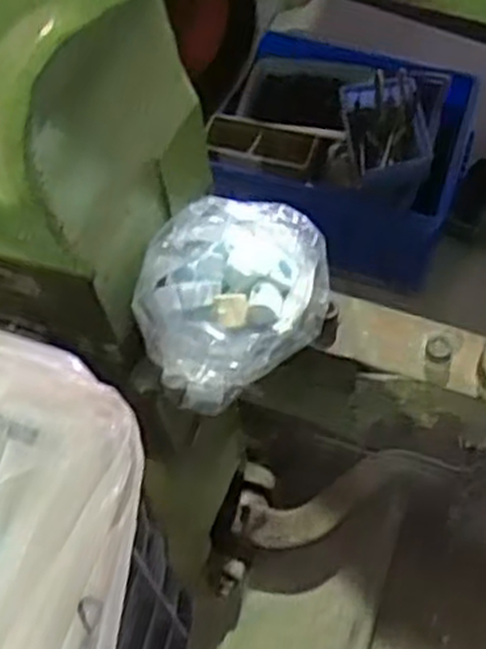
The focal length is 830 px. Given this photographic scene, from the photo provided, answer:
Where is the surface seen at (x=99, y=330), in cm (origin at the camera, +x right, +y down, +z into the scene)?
(-9.5, 0.3, 56.9)

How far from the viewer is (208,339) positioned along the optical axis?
0.546 metres

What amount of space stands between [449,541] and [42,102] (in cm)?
115.9

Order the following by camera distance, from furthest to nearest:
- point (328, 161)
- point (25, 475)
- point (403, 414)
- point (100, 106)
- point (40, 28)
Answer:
point (328, 161)
point (403, 414)
point (100, 106)
point (25, 475)
point (40, 28)

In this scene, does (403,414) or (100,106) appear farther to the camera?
(403,414)

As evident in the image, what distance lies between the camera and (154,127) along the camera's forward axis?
0.558 m

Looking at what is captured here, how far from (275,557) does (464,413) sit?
30.97 inches

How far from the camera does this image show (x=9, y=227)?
46.6 cm

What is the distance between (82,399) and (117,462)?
0.106 feet

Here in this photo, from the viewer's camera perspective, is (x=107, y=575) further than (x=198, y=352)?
No

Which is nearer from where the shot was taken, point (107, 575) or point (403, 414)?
point (107, 575)

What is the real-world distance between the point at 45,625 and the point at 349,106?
4.410 feet

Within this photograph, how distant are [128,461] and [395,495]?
1.133 meters

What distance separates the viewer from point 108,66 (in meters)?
0.522

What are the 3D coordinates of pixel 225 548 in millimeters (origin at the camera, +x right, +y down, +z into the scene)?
(-22, 316, 1230)

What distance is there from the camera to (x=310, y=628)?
1.303m

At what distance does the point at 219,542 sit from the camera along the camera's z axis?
48.02 inches

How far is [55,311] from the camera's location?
1.834 feet

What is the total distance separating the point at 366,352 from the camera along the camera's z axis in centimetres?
56.8

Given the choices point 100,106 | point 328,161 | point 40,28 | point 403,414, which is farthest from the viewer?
point 328,161

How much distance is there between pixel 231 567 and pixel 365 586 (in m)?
0.248

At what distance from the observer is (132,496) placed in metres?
0.374

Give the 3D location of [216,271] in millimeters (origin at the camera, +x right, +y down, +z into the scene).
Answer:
(-18, -38, 589)
